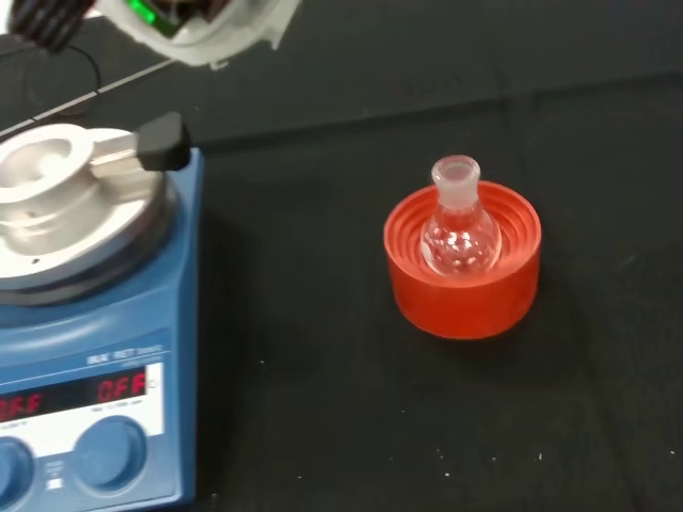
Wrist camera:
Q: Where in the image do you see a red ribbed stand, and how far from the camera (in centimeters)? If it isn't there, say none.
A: (464, 308), 37.9 centimeters
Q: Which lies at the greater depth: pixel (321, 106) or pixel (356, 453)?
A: Pixel (321, 106) is more distant.
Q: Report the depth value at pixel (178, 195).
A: I'd estimate 45.1 centimeters.
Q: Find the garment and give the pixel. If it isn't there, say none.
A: none
